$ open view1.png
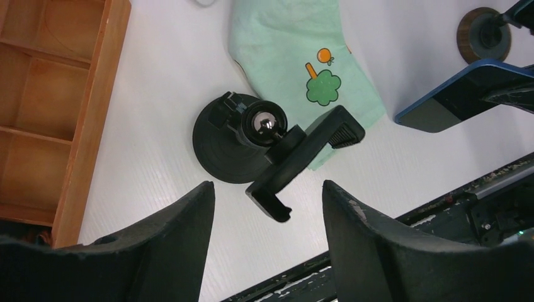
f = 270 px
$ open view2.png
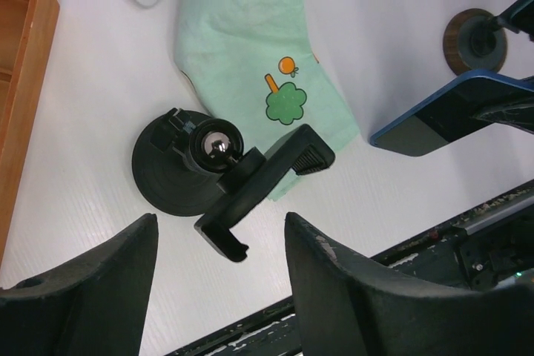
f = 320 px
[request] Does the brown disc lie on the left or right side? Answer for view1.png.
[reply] right
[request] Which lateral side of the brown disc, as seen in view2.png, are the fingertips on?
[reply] left
